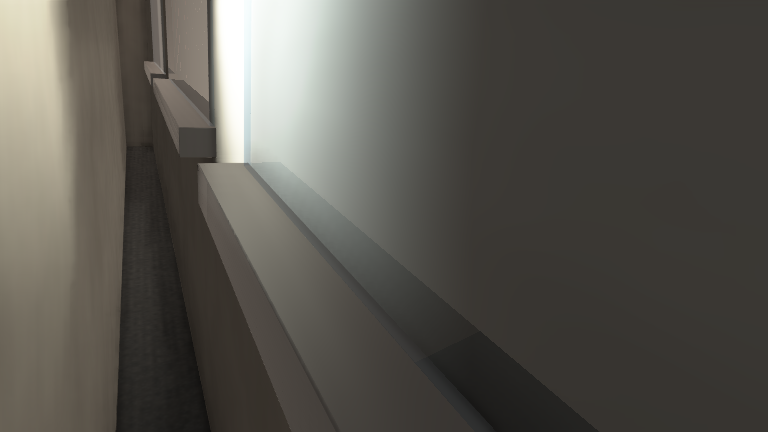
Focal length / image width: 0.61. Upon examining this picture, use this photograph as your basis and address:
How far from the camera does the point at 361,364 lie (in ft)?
0.866

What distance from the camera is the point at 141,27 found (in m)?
4.604

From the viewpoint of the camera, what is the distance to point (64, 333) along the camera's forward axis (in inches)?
26.11

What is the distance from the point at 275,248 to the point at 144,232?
2704 millimetres

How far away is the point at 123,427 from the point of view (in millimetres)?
1381

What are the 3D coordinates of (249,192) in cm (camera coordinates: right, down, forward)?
(-15.8, -2.8, 55.7)

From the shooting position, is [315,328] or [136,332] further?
[136,332]

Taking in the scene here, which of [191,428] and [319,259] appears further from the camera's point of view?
[191,428]

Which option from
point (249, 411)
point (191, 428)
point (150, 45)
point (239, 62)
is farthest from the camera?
point (150, 45)

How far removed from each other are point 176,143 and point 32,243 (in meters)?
0.533

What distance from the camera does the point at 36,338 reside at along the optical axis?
49.9cm

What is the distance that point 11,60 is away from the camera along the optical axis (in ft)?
1.552

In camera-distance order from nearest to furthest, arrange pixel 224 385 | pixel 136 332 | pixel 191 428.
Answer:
pixel 224 385 → pixel 191 428 → pixel 136 332

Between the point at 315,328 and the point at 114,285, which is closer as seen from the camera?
the point at 315,328

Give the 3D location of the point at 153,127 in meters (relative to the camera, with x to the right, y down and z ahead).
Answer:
(-2.224, -0.854, 4.578)

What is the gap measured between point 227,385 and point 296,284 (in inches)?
31.95

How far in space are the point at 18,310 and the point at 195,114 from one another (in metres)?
0.759

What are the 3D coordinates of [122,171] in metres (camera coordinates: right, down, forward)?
(-1.818, -0.309, 3.299)

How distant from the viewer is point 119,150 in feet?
9.916

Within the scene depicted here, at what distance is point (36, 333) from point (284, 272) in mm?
330

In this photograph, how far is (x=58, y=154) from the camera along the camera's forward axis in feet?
2.340

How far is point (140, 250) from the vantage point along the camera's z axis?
253.5 cm

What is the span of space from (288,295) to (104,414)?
1.054 m
